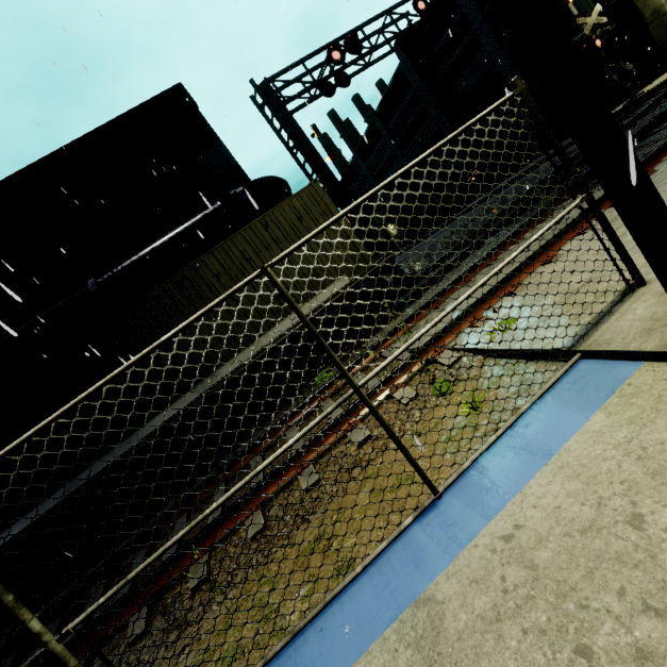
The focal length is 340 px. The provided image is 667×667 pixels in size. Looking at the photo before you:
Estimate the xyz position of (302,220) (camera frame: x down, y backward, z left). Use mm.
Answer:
(-2887, -8714, 788)

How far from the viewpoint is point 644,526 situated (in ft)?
5.08

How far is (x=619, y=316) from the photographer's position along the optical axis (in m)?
2.82

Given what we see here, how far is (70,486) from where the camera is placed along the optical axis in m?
7.30

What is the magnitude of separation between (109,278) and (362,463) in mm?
10562

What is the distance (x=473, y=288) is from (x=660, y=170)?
5.36 metres

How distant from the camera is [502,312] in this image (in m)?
4.54

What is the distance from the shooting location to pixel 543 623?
4.85 ft

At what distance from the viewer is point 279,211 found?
8.60 metres

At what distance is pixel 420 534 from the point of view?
2.34 metres

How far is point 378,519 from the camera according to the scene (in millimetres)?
2826

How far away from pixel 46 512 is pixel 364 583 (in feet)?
26.8

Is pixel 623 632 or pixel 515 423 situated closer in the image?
pixel 623 632

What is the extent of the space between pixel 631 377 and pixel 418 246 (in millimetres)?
35630

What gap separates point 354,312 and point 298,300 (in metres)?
1.58

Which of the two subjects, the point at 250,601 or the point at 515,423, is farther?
the point at 250,601

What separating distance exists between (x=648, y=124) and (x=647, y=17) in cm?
1799

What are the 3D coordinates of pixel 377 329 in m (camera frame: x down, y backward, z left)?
(-0.12, -8.99, -1.15)

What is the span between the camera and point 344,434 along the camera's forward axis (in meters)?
4.56

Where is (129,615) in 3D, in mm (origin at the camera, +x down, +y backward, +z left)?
(3385, -4072, 2454)

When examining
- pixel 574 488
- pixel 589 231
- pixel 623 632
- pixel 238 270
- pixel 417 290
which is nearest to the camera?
pixel 623 632

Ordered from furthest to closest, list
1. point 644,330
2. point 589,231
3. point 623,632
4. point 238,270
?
point 238,270, point 589,231, point 644,330, point 623,632
